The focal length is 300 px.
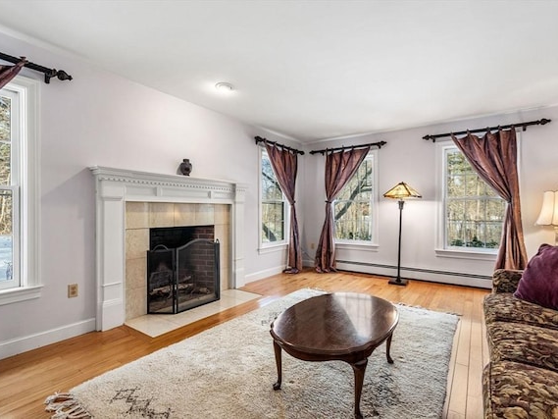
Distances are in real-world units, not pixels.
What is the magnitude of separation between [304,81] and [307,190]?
9.61 ft

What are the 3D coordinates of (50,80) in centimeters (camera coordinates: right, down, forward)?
(-192, -108, 253)

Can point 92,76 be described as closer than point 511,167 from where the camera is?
Yes

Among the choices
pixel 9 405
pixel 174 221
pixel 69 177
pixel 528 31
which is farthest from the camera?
pixel 174 221

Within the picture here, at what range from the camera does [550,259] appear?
2.03 meters

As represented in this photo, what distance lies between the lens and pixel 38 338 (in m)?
2.44

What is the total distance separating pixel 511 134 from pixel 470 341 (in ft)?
9.51

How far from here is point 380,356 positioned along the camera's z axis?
2.17 metres

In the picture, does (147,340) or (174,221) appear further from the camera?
(174,221)

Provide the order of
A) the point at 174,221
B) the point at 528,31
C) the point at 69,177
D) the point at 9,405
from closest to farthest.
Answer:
the point at 9,405, the point at 528,31, the point at 69,177, the point at 174,221

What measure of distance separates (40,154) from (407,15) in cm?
300

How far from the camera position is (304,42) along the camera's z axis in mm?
2357

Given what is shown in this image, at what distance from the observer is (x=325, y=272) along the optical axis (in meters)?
5.22

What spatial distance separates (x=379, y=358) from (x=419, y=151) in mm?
3513

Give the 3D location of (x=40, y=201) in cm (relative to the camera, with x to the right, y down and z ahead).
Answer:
(-194, -6, 246)

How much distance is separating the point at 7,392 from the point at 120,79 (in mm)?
2677

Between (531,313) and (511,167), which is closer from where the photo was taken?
(531,313)

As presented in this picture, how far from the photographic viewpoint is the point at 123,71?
290cm

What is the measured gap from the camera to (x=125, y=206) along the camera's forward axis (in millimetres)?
2959

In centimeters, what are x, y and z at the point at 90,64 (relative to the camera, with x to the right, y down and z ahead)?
(-172, -133, 276)

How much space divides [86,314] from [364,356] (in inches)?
98.4

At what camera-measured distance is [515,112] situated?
12.7 feet

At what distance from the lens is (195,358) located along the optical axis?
7.18 feet
